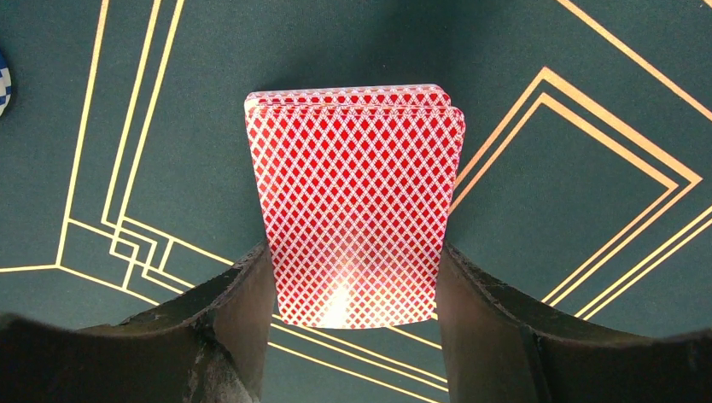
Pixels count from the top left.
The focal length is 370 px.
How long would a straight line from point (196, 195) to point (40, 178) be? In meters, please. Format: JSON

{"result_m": 0.057}

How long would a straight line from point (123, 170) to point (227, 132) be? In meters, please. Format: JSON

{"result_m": 0.043}

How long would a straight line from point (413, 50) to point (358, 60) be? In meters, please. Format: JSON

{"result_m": 0.017}

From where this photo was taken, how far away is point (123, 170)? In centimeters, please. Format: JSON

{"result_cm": 13.4}

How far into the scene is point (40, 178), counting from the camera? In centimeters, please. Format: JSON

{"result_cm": 13.6}

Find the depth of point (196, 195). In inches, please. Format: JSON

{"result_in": 5.5}

